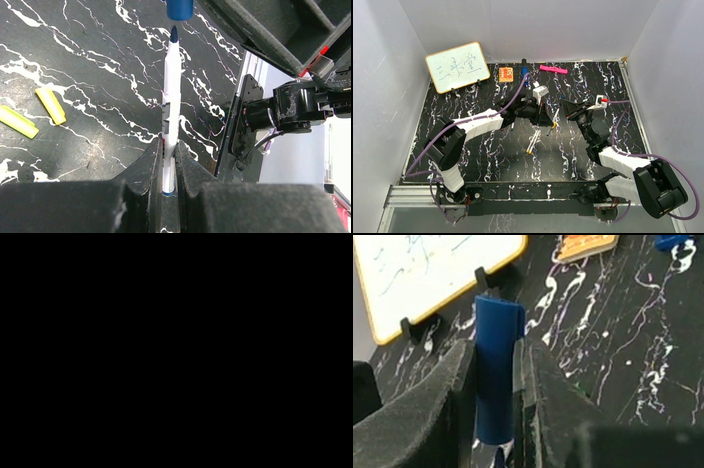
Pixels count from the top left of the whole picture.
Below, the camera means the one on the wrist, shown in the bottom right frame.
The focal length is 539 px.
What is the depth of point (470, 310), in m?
0.700
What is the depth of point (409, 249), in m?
0.760
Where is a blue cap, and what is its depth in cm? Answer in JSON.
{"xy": [497, 325], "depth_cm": 14.6}
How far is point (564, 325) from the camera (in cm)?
52.7
